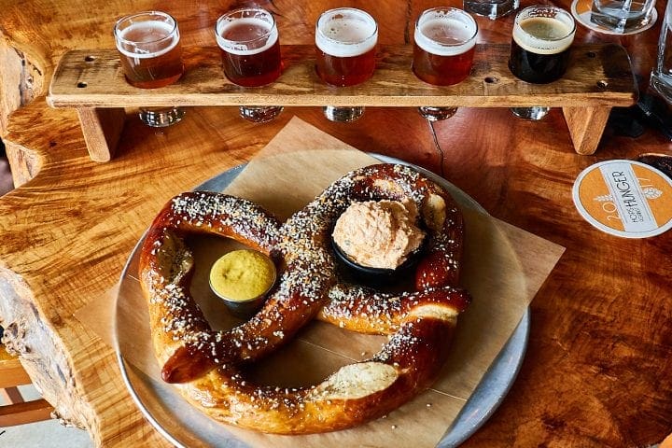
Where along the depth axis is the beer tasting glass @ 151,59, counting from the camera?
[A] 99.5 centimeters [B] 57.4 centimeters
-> A
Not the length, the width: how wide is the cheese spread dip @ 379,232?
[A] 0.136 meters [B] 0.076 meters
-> B
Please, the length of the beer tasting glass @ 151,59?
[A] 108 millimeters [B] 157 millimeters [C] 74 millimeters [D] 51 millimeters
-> A
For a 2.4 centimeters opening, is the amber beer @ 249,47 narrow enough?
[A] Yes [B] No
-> B
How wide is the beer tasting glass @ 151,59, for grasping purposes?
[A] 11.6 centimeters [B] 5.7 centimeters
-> B
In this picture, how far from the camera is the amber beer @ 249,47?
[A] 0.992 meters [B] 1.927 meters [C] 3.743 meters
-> A
